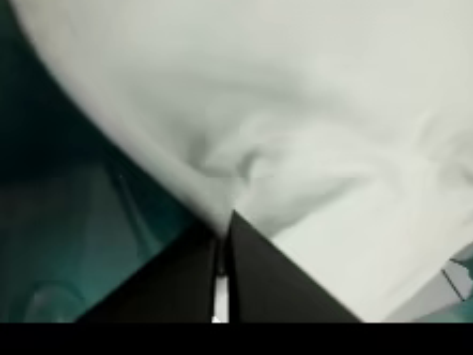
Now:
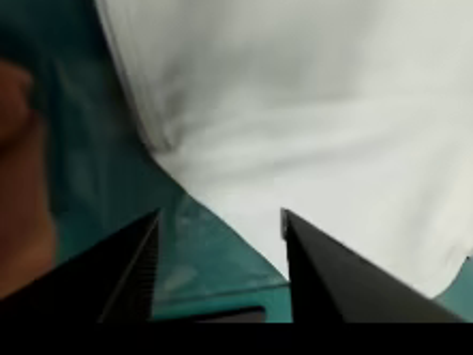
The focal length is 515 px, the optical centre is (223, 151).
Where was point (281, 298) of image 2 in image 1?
out of view
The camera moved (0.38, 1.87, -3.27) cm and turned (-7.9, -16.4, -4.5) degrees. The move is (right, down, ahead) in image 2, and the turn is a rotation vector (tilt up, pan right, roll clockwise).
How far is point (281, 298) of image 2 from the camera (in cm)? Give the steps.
Same point in image 1: out of view, so can't triangulate
Depth by eye ≈ 29.2 cm
